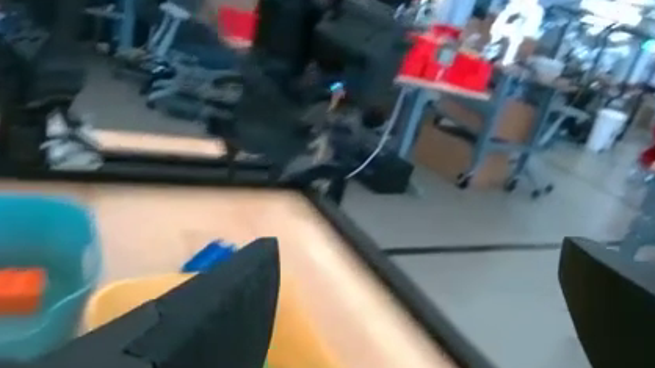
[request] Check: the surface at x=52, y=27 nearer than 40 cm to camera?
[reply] Nope
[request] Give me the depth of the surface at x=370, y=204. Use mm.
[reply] 3023 mm
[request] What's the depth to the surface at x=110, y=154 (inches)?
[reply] 27 in
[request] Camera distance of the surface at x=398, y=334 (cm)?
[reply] 52 cm
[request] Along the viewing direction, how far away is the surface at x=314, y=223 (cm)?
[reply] 70 cm
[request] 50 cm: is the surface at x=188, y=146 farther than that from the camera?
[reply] Yep
